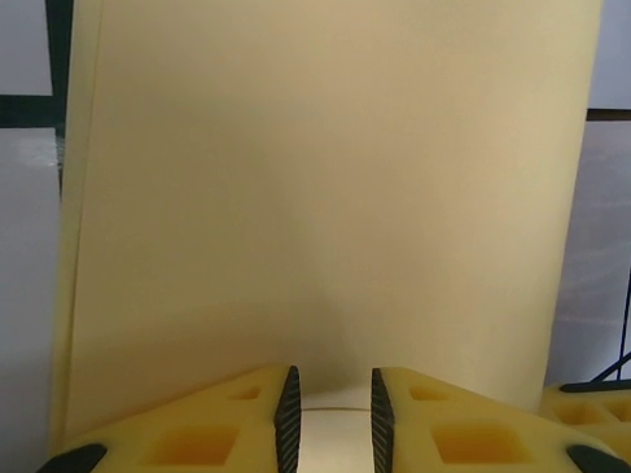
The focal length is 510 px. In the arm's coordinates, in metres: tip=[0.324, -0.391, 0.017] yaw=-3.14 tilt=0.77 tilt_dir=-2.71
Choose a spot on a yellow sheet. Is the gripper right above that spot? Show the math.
Yellow sheet: at (332, 83)
Going straight down, the gripper lands at: (306, 372)
Gap right in the picture ≈ 0.005 m
Gap up in the picture ≈ 0.055 m
Picture right, in the arm's axes = (cos(yaw), sin(yaw)) = (cos(-3.14), sin(-3.14)) = (-1.000, -0.002)
Picture up, in the arm's axes = (-sin(yaw), cos(yaw)) = (0.002, -1.000)
Move = gap right * picture right + gap up * picture up = 0.005 * (-1.000, -0.002) + 0.055 * (0.002, -1.000) = (-0.005, -0.055) m
Target = tip + move = (0.324, -0.391) + (-0.005, -0.055) = (0.319, -0.446) m
Length of the move = sqrt((-0.005)^2 + (-0.055)^2) = 0.055 m
Lined up (within 0.02 m)? 0.055 >= 0.02, so no
